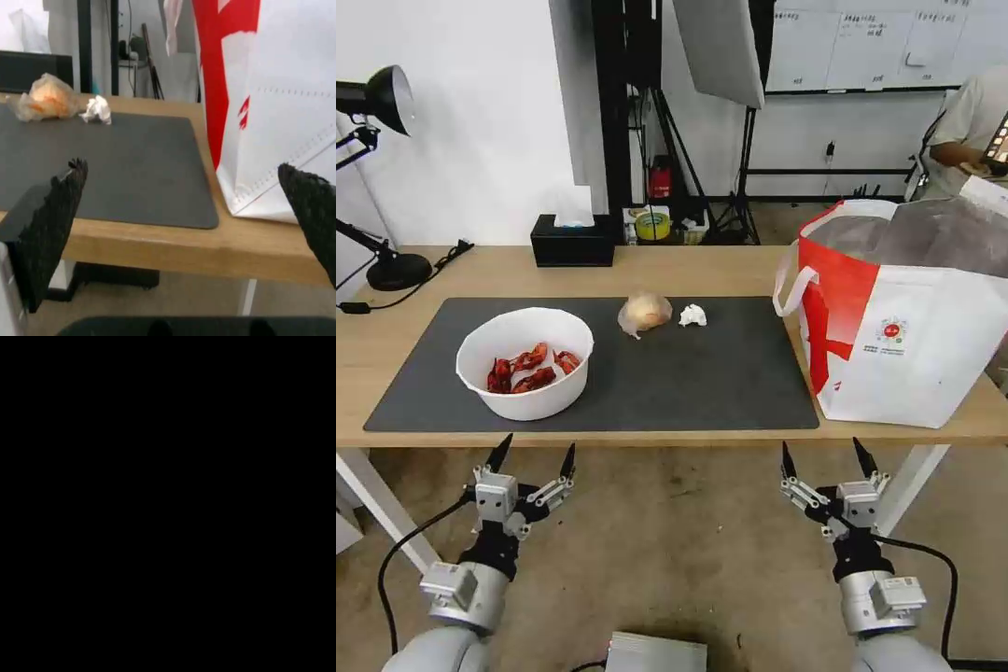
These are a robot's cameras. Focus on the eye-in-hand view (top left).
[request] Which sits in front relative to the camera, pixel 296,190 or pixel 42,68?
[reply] Pixel 296,190
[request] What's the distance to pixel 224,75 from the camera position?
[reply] 22.6 cm
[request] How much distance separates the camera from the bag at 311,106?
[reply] 19.5 cm
